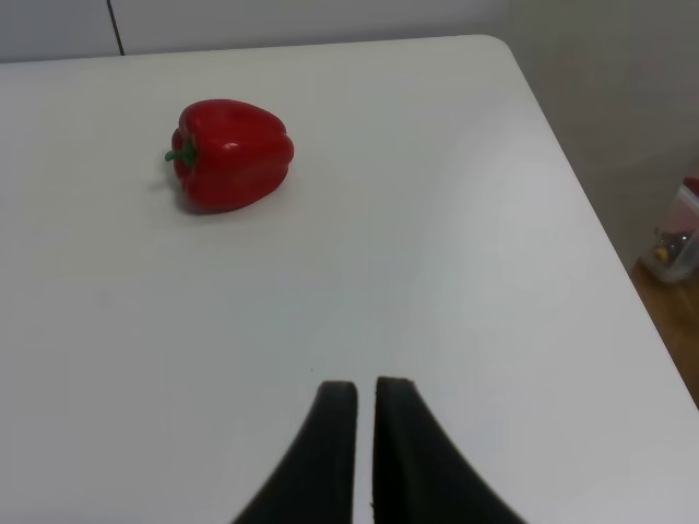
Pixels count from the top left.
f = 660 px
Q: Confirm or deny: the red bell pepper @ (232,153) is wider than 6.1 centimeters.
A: yes
